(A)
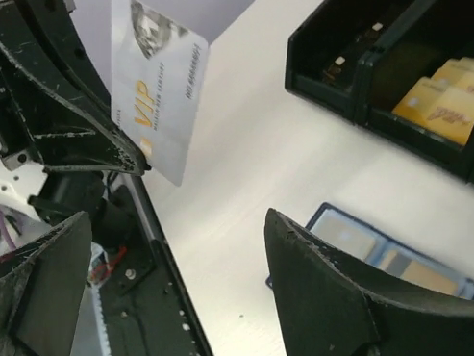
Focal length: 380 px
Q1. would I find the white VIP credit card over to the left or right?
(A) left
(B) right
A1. (A) left

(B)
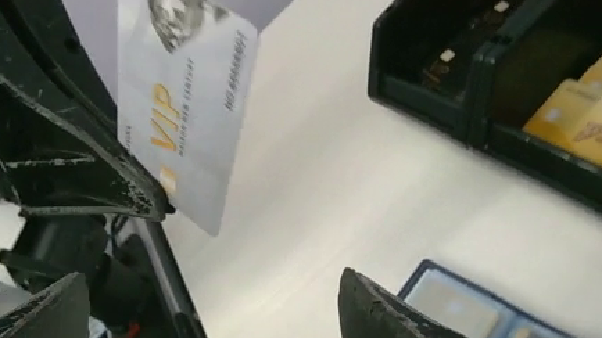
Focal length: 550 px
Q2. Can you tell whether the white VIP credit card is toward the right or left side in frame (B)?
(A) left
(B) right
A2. (A) left

